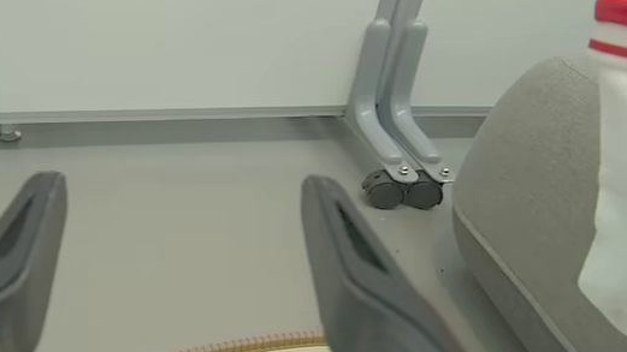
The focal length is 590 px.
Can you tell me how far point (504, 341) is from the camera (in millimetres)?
789

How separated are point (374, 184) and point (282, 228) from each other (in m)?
0.166

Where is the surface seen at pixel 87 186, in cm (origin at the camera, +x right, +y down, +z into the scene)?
(-33.5, 1.7, 83.9)

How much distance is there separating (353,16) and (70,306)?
2.014ft

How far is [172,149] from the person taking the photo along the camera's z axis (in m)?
0.967

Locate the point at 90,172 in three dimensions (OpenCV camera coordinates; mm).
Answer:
(-341, -5, 868)

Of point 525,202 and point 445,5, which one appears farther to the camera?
point 445,5

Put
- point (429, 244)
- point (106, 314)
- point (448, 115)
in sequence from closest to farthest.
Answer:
point (106, 314)
point (429, 244)
point (448, 115)

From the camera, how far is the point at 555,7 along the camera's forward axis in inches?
43.24

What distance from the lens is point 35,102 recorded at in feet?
2.709

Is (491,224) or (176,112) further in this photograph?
(176,112)

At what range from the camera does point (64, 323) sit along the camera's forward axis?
63.8 centimetres

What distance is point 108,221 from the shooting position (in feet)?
2.602

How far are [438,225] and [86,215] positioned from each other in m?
0.523

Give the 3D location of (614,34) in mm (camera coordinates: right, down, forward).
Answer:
(108, -52, 245)

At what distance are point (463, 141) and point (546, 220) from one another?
532 millimetres

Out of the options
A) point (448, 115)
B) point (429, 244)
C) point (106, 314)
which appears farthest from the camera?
point (448, 115)

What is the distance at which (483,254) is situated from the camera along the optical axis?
29.83 inches

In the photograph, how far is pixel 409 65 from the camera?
1035 millimetres

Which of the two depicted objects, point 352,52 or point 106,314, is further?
point 352,52

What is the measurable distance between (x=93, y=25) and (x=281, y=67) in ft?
1.017

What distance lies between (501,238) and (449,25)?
448 millimetres

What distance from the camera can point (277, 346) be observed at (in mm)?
508
